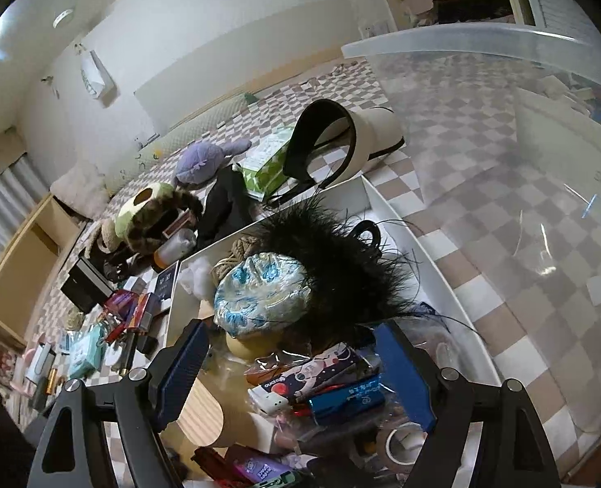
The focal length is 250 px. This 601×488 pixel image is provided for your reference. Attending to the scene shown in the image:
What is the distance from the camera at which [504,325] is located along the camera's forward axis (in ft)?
0.49

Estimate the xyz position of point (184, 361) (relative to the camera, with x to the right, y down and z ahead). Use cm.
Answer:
(-4.4, 4.4, 8.2)

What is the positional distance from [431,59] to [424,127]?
72mm

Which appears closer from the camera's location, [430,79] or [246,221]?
[430,79]

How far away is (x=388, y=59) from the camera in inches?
5.65

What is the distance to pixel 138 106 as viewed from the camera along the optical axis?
94.5cm

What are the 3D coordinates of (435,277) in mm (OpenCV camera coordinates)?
(103, 25, 173)

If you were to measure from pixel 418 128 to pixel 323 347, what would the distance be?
19.2 centimetres

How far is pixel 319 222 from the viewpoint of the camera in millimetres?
219

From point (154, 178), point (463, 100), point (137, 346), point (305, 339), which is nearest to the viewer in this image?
point (463, 100)

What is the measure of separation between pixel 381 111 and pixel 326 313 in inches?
15.93

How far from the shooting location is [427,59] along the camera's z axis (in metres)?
0.10

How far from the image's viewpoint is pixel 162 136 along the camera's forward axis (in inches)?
43.01

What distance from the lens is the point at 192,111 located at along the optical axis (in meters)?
1.06

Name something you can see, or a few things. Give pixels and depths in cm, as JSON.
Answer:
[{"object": "purple plush", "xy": [206, 158], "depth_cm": 55.5}, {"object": "blue tube", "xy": [347, 400], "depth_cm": 14.0}, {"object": "container", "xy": [423, 252], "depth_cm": 18.5}, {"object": "pale wooden block", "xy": [204, 412], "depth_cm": 14.4}, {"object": "black box", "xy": [85, 281], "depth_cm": 39.5}, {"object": "blue-and-white patterned cushion", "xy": [261, 293], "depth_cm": 19.9}]

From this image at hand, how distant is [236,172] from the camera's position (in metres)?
0.45

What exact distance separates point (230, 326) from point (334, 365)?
0.267ft

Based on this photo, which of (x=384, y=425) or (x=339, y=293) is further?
(x=339, y=293)
